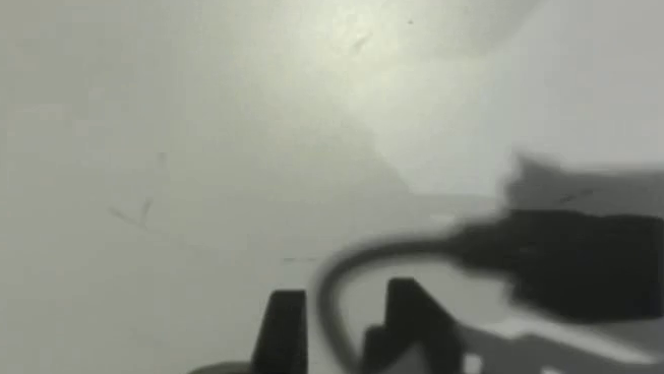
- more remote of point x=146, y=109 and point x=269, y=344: Point x=146, y=109.
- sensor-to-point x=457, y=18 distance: 8.2 inches.
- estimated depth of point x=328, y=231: 8.7 inches.
